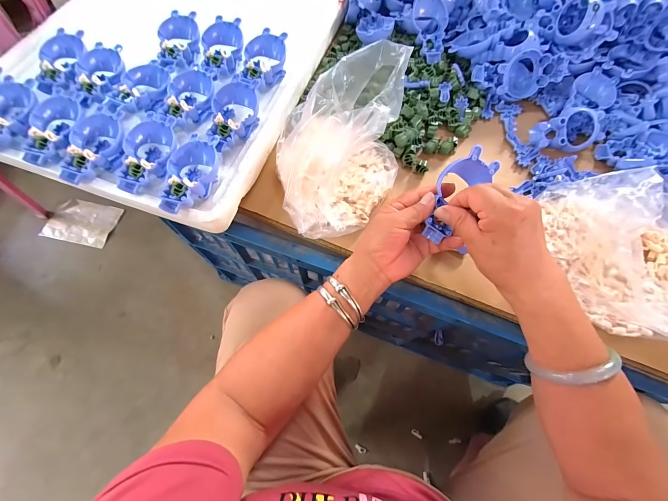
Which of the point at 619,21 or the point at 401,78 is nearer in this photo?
the point at 401,78

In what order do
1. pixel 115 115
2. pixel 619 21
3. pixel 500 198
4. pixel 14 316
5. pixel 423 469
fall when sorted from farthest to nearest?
pixel 14 316 > pixel 423 469 > pixel 619 21 > pixel 115 115 > pixel 500 198

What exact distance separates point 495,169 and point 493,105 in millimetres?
218

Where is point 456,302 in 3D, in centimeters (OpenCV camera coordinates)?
(15.5, 6.6, 37.1)

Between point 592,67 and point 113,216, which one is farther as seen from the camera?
point 113,216

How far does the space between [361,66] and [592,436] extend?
41.1 centimetres

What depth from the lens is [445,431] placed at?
67.1 cm

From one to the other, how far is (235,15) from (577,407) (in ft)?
2.086

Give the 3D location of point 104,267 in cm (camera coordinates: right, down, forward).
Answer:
(-63.8, 4.9, 81.5)

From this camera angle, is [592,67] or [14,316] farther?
[14,316]

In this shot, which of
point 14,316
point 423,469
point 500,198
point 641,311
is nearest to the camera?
point 500,198

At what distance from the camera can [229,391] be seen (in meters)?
0.281

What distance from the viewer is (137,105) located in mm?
385

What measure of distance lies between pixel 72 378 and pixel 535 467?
0.922m

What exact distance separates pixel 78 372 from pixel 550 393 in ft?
3.040

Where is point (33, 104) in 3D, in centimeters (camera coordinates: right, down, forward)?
(-38.8, -18.9, 37.8)

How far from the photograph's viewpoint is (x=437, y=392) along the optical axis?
0.708m

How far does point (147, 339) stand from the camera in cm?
74.9

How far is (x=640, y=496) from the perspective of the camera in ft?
0.707

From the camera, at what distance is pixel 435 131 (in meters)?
0.433

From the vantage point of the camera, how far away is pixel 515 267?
0.822ft

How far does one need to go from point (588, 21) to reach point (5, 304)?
52.70 inches

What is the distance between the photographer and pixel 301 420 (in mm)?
344
